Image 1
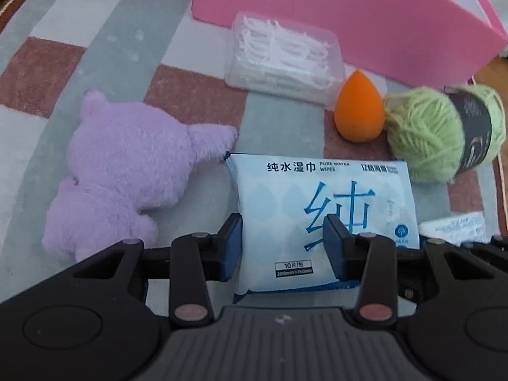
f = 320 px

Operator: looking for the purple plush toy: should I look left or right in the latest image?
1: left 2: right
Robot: 1
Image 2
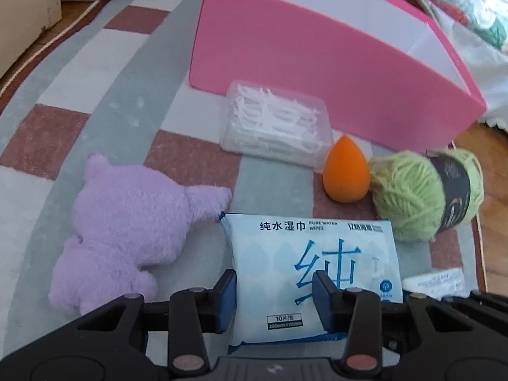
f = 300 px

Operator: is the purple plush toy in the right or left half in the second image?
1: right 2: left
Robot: 2
